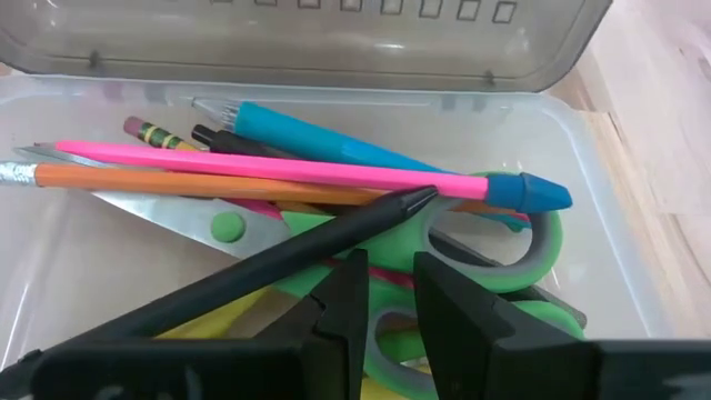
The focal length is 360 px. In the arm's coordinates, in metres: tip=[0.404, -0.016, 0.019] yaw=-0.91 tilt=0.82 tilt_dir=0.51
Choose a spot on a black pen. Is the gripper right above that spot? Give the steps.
Black pen: at (351, 228)
Spot straight below the gripper: (391, 264)
Offset right in the picture: about -0.013 m
Offset up in the picture: about 0.008 m
Picture right, in the arm's axes = (cos(yaw), sin(yaw)) = (cos(-0.91), sin(-0.91)) = (0.614, -0.790)
Picture up, in the arm's axes = (-sin(yaw), cos(yaw)) = (0.790, 0.614)
Move = offset right * picture right + offset up * picture up = -0.013 * (0.614, -0.790) + 0.008 * (0.790, 0.614) = (-0.002, 0.015) m
New position = tip + move = (0.404, -0.016) + (-0.002, 0.015) = (0.402, -0.001) m
Distance to move = sqrt((-0.002)^2 + 0.015^2) = 0.015 m
Lined up (within 0.02 m)? 0.015 < 0.02, so yes
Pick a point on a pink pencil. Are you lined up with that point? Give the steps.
Pink pencil: at (522, 192)
Spot straight below the gripper: (391, 264)
Offset right in the picture: about 0.042 m
Offset up in the picture: about 0.023 m
Picture right, in the arm's axes = (cos(yaw), sin(yaw)) = (cos(-0.91), sin(-0.91)) = (0.614, -0.790)
Picture up, in the arm's axes = (-sin(yaw), cos(yaw)) = (0.790, 0.614)
Move = offset right * picture right + offset up * picture up = 0.042 * (0.614, -0.790) + 0.023 * (0.790, 0.614) = (0.044, -0.019) m
New position = tip + move = (0.404, -0.016) + (0.044, -0.019) = (0.448, -0.035) m
Distance to move = sqrt(0.044^2 + (-0.019)^2) = 0.048 m
Lined up (within 0.02 m)? 0.048 >= 0.02, so no
